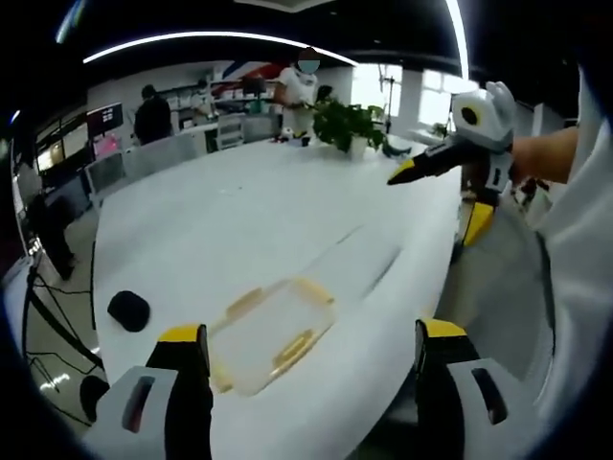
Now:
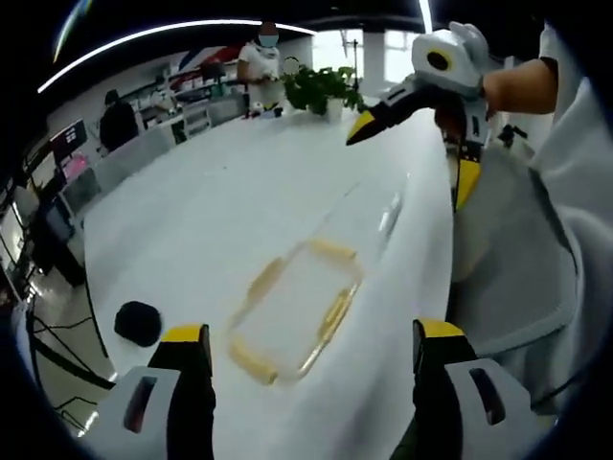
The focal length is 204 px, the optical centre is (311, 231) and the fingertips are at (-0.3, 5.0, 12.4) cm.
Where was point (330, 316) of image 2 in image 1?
[288, 351]
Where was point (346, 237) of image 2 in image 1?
[330, 281]
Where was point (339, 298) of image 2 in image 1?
[300, 338]
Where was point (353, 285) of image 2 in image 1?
[321, 328]
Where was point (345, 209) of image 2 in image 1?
[338, 253]
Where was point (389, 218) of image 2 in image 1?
[378, 270]
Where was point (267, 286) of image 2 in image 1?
[244, 310]
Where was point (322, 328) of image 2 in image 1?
[278, 358]
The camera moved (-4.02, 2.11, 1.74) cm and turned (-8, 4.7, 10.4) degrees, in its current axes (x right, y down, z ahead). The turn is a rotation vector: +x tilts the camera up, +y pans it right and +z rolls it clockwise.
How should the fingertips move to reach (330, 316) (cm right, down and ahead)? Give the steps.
Same point in image 1: (288, 351)
Lens distortion: large, but it has little effect on this depth
Without the rotation = (288, 351) rotated by (8, -4.7, -10.4) degrees = (291, 320)
Disparity in x = 291 - 330 = -39 px
Pixels from centre = 291 - 311 = -20 px
Depth = (focal length * move right - pixels from centre * move ahead) / disparity = (204 * (-4.02) - (-20) * 1.74) / (-39) = (-820.08 - (-34.8)) / (-39) = -785.28 / (-39) = 20.1 cm
Right of the camera ≈ 2.0 cm
Down from the camera ≈ 9.0 cm
Offset = (right, down, depth) - fingertips = (2.0, 9.0, 20.1) - (-0.3, 5.0, 12.4) = (2.3, 4.0, 7.7) cm
Would closing now pinch that exact spot? no
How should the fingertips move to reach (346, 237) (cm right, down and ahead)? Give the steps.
Same point in image 1: (330, 281)
Lens distortion: small
Without the rotation = (330, 281) rotated by (8, -4.7, -10.4) degrees = (319, 249)
Disparity in x = 319 - 346 = -27 px
Pixels from centre = 319 - 311 = 8 px
Depth = (focal length * move right - pixels from centre * move ahead) / disparity = (204 * (-4.02) - 8 * 1.74) / (-27) = (-820.08 - 13.92) / (-27) = -834 / (-27) = 30.9 cm
Right of the camera = (x - centre x) * depth / focal length = (346 - 311) * 30.9 / 204 = 5.3 cm
Down from the camera = (y - centre y) * depth / focal length = (237 - 231) * 30.9 / 204 = 0.9 cm
Offset = (right, down, depth) - fingertips = (5.3, 0.9, 30.9) - (-0.3, 5.0, 12.4) = (5.6, -4.1, 18.5) cm
Would closing now pinch that exact spot? no
